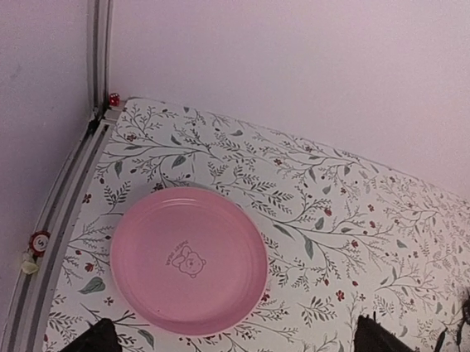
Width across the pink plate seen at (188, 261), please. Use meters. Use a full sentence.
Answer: The span of the pink plate seen at (188, 261) from edge to edge is 0.195m.
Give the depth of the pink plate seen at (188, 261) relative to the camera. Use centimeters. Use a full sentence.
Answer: Seen from the camera, the pink plate seen at (188, 261) lies at a depth of 35.1cm.
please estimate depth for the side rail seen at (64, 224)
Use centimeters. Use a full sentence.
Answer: The camera is separated from the side rail seen at (64, 224) by 34.4cm.
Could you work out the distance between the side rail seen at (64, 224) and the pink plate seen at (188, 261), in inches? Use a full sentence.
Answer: A straight line from the side rail seen at (64, 224) to the pink plate seen at (188, 261) would be 7.3in long.
